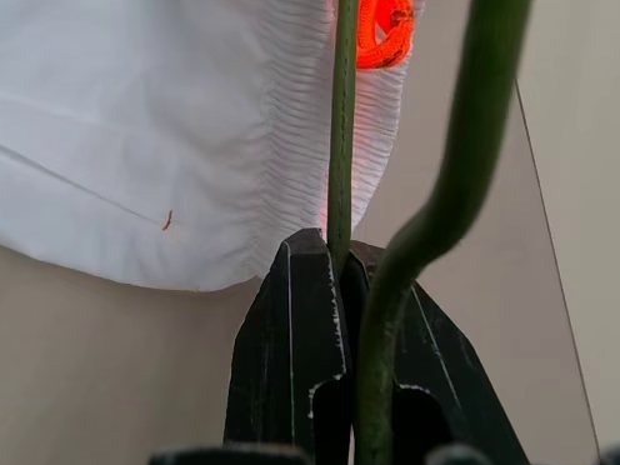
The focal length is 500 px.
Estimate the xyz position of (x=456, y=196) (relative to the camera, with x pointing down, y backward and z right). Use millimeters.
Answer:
(-5, -62, 18)

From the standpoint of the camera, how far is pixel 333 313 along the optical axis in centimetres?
6.7

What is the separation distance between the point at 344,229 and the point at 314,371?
0.104ft

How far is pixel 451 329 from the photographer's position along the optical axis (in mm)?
68

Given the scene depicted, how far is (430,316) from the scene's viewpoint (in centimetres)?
6.9

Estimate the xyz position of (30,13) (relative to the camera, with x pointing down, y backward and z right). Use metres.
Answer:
(-0.090, -0.194, -0.114)

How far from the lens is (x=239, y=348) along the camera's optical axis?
0.066 metres

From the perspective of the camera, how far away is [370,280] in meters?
0.071

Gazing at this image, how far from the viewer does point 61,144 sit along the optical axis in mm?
193

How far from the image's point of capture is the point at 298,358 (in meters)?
0.061

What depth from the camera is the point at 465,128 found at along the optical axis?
58 millimetres

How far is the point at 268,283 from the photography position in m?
0.074

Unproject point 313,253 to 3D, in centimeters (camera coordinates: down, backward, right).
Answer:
(0.3, -7.8, 0.0)
